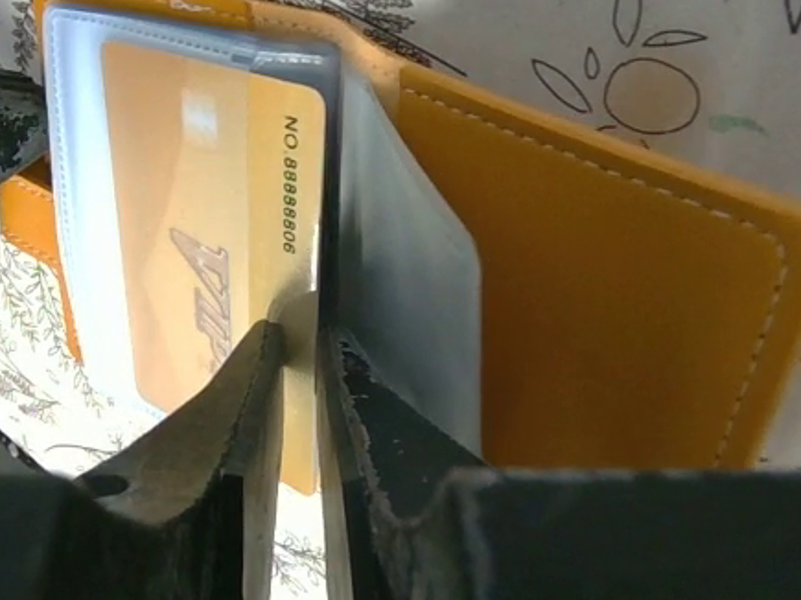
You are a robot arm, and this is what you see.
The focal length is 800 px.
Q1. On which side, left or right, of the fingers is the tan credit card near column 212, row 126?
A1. left

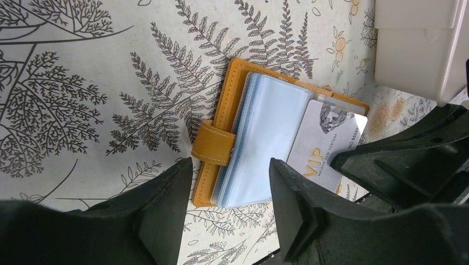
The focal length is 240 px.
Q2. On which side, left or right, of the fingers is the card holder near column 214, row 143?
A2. left

